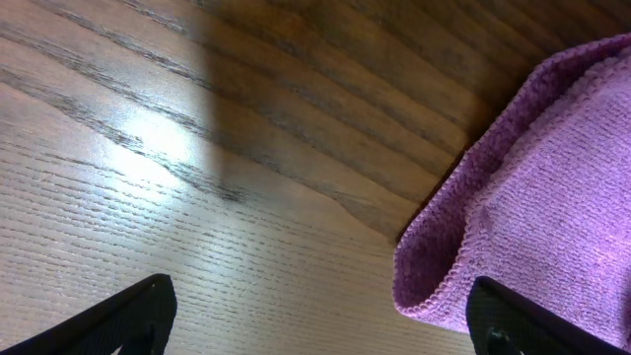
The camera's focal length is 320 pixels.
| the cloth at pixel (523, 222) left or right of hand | Right |
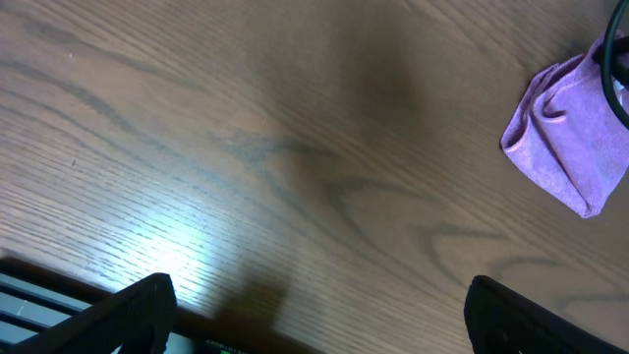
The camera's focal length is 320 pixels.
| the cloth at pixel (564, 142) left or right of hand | Right |
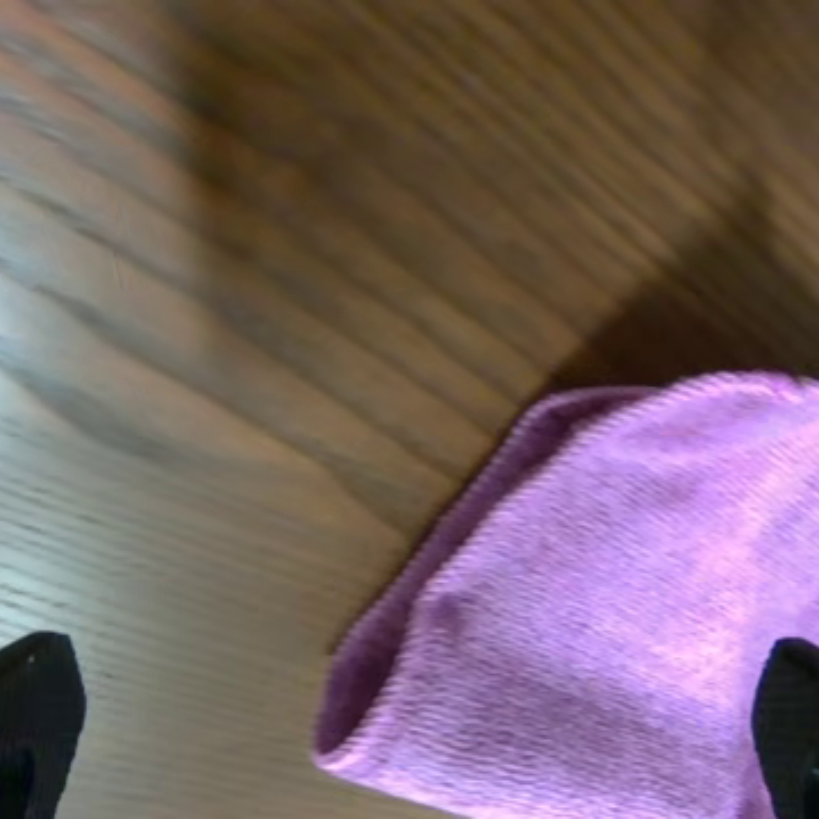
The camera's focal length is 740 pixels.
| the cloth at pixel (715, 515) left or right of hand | Right |
